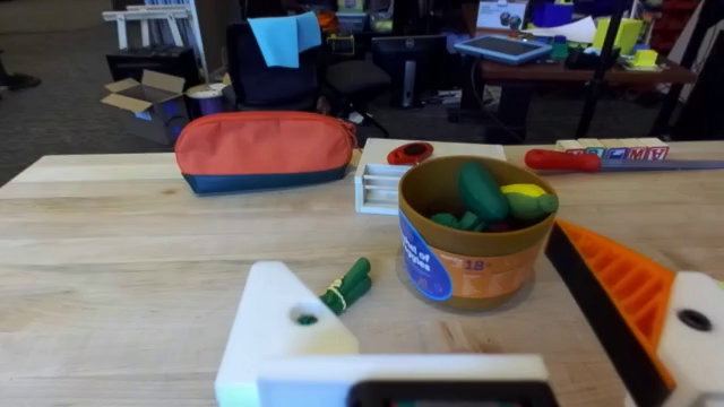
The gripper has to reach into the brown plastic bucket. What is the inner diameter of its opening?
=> about 131 mm
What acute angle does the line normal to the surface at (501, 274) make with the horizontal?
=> about 6°
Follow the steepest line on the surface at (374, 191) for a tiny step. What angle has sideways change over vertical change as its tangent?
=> about 8°
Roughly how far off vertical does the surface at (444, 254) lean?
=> about 3°
